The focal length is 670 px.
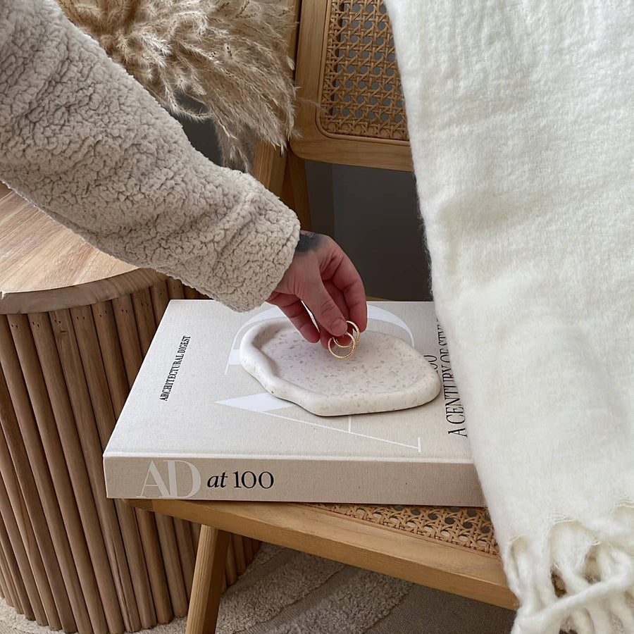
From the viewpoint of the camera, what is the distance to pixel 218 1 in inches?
24.9

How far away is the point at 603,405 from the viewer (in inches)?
15.9

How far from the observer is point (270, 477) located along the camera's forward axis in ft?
1.47

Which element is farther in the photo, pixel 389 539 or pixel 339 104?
pixel 339 104

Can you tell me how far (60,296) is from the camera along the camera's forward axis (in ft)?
1.99

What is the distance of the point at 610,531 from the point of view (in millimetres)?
343

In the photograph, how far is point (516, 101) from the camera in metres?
0.55

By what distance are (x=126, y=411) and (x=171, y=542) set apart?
1.16 feet

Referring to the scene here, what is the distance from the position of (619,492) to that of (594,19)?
40cm

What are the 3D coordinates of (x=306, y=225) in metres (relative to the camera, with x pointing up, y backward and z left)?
(0.12, -0.85, 0.01)

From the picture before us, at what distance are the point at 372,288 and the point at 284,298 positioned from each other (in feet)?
1.89

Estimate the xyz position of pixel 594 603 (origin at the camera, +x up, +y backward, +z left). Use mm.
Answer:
(-139, -322, -134)

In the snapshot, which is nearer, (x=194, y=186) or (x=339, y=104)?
(x=194, y=186)

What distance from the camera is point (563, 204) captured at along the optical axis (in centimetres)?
51

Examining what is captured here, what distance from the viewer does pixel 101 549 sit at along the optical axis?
2.50 feet

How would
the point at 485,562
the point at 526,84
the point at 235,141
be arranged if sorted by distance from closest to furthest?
the point at 485,562 → the point at 526,84 → the point at 235,141

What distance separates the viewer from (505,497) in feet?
1.23

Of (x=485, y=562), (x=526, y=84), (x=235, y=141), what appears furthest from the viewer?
(x=235, y=141)

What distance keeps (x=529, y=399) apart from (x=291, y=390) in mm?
167

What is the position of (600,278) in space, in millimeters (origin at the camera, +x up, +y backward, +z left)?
(28, -477, -203)

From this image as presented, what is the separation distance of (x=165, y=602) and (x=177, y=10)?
0.67m

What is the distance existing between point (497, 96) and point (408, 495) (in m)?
0.33

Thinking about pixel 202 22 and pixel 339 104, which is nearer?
pixel 202 22
